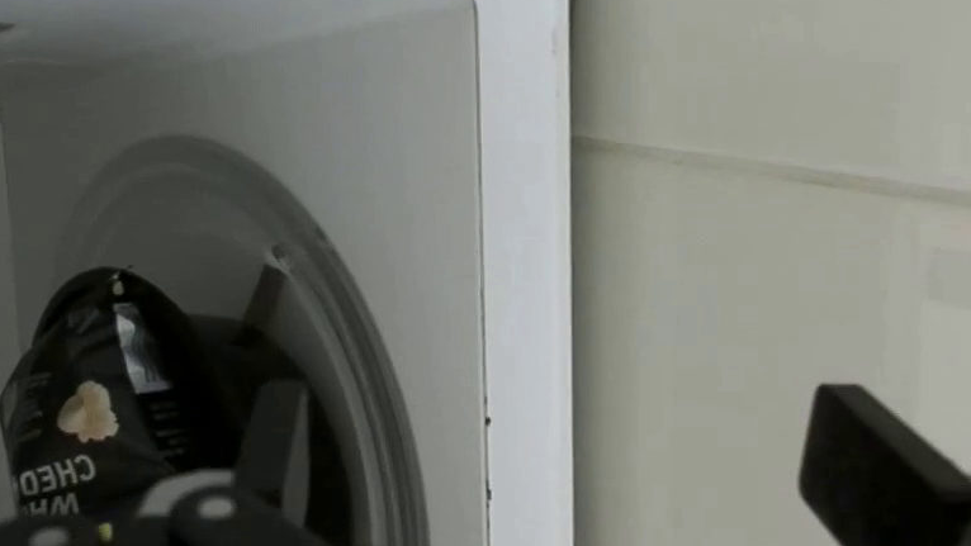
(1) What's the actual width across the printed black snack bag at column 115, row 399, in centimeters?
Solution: The printed black snack bag at column 115, row 399 is approximately 7.2 centimeters in width.
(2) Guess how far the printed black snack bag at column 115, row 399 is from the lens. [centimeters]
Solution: From the viewpoint of this photo, the printed black snack bag at column 115, row 399 is 30.4 centimeters away.
